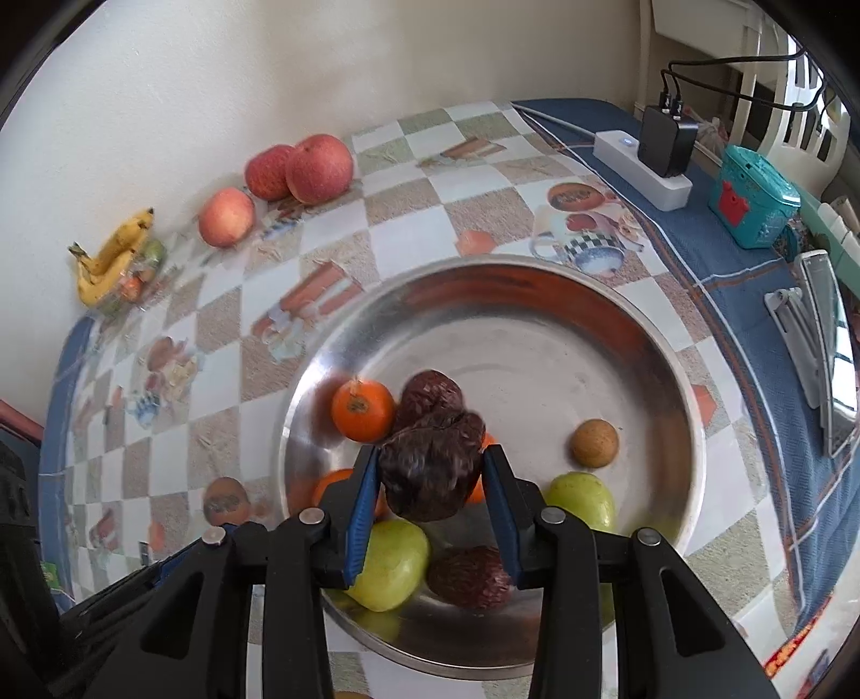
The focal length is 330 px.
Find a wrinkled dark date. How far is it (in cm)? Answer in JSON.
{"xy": [430, 468], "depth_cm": 10.2}
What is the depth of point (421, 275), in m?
0.19
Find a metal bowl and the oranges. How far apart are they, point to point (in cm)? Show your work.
Metal bowl: pixel (537, 316), depth ~ 19.5 cm
Oranges: pixel (363, 412), depth ~ 16.9 cm
Difference in the image plane ~ 11.5 cm
Depth difference = 19.5 - 16.9 = 2.6 cm
Straight-line distance = sqrt(difference in the image plane**2 + depth difference**2) = sqrt(11.5**2 + 2.6**2) = 11.8 cm
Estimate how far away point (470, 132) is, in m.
0.32
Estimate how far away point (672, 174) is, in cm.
20.1
